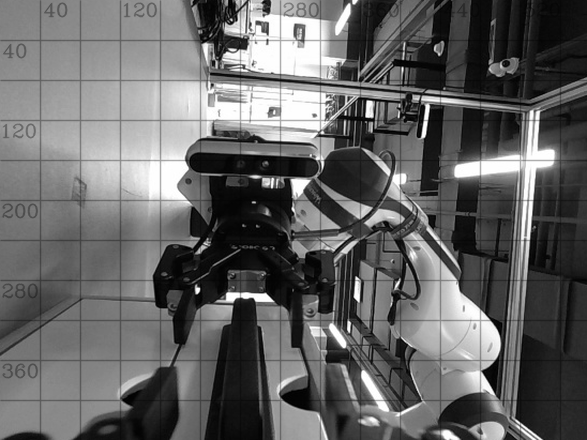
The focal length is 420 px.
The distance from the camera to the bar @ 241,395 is fifteen centimetres.
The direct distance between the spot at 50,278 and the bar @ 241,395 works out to twenty-five centimetres.
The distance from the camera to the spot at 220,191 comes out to thirty-three centimetres.
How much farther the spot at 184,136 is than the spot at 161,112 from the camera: twenty-eight centimetres.
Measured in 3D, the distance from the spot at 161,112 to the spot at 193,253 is forty-seven centimetres.
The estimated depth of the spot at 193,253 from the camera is thirty-two centimetres.
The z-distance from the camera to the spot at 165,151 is seventy-seven centimetres.
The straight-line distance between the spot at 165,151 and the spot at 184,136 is twenty-five centimetres.
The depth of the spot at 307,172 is thirty-two centimetres.
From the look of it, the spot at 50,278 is thirty-three centimetres from the camera.
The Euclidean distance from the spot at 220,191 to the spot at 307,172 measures seven centimetres.
